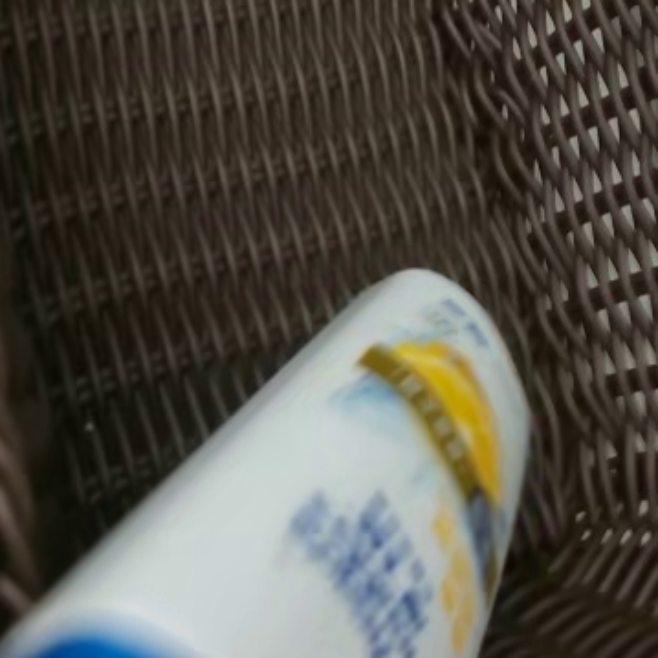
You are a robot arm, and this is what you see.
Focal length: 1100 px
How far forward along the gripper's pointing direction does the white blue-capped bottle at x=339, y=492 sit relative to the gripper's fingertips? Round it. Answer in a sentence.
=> The gripper's remaining advance to be level with the white blue-capped bottle at x=339, y=492 is 5 cm.
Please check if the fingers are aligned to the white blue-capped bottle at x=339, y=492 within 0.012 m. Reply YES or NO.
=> NO
